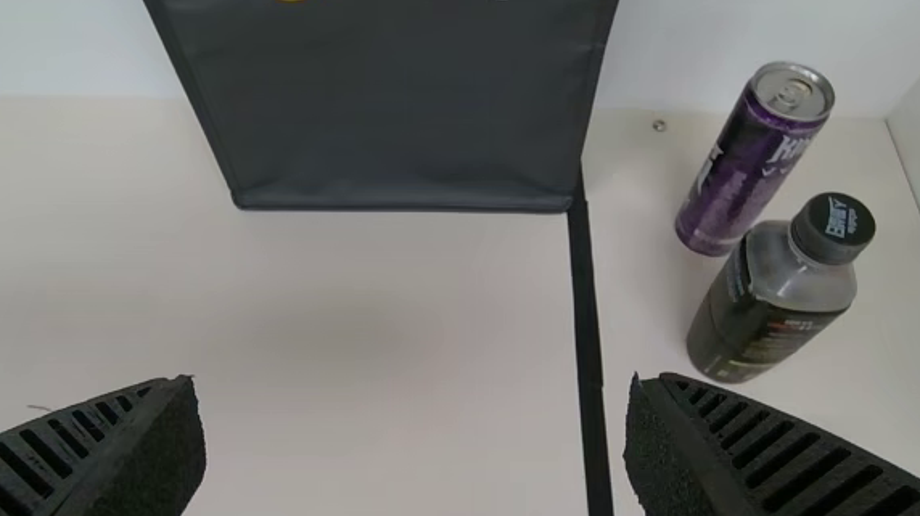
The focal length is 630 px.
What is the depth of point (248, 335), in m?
0.493
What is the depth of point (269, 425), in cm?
46.1
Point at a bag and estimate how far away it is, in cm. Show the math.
Location: (401, 103)
Edges: (185, 90), (594, 90)
Size in the image = 594 − 185 = 409 px
Real size ≈ 28.9 cm
Depth = focal length × real size ÷ size in the image = 630 × 28.9 ÷ 409 = 44.5 cm
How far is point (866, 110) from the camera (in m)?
0.605
